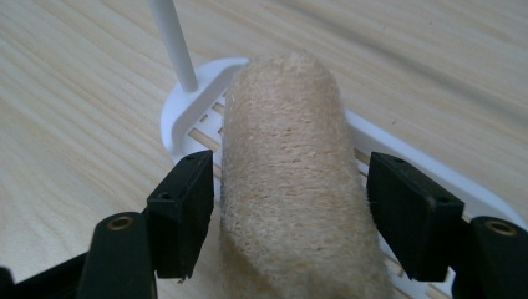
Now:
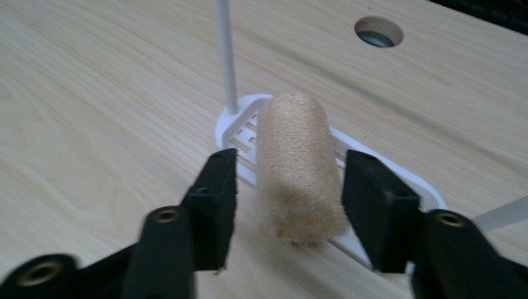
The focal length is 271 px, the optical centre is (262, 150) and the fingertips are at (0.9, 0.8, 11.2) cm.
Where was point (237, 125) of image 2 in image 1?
[198, 108]
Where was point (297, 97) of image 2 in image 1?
[291, 62]
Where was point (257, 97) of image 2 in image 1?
[229, 64]
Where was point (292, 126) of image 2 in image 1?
[283, 114]
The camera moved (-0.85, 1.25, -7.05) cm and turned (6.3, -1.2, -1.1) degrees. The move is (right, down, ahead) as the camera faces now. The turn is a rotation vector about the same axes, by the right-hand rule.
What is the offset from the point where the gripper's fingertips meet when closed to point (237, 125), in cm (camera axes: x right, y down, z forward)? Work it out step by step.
Match in image 1: (198, 108)
Lens distortion: small
Corrected for the turn = (198, 108) rotated by (-6.3, 1.2, 1.1) degrees = (205, 137)
Shift in x = 205 − 237 = -32 px
Pixels from centre = 205 − 262 = -57 px
Depth = (focal length × move right − pixels from centre × move ahead) / shift = (271 × (-0.85) − (-57) × (-7.05)) / (-32) = (-230.35 − 401.85) / (-32) = -632.2 / (-32) = 19.8 cm
Right of the camera = (x − centre x) × depth / focal length = (237 − 262) × 19.8 / 271 = -1.8 cm
Down from the camera = (y − centre y) × depth / focal length = (125 − 150) × 19.8 / 271 = -1.8 cm
Offset = (right, down, depth) − fingertips = (-1.8, -1.8, 19.8) − (0.9, 0.8, 11.2) = (-2.7, -2.6, 8.6) cm
Between the fingers? no
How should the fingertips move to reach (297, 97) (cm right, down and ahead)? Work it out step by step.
Match in image 1: (291, 62)
Lens distortion: small
Corrected for the turn = (291, 62) rotated by (-6.3, 1.2, 1.1) degrees = (297, 94)
Shift in y = 94 − 97 = -3 px, too small to triangulate
Depth ≈ 16.5 cm
Right of the camera = (x − centre x) × depth / focal length = (297 − 262) × 16.5 / 271 = 2.1 cm
Down from the camera = (y − centre y) × depth / focal length = (97 − 150) × 16.5 / 271 = -3.2 cm
Offset = (right, down, depth) − fingertips = (2.1, -3.2, 16.5) − (0.9, 0.8, 11.2) = (1.2, -4.0, 5.3) cm
Between the fingers? no
